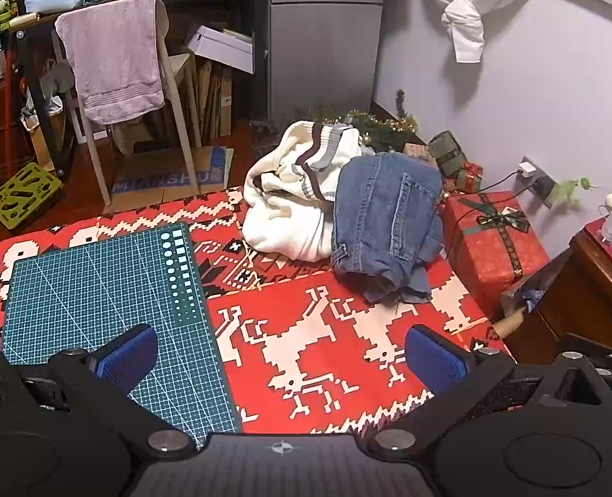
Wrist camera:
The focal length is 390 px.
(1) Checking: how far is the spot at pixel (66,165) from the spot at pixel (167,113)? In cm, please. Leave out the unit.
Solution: 51.9
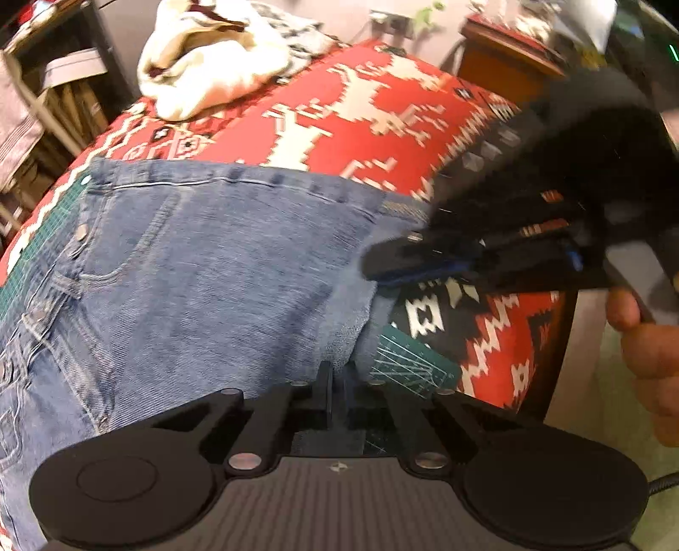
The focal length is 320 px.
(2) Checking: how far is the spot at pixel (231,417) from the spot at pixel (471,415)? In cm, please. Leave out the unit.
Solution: 6.6
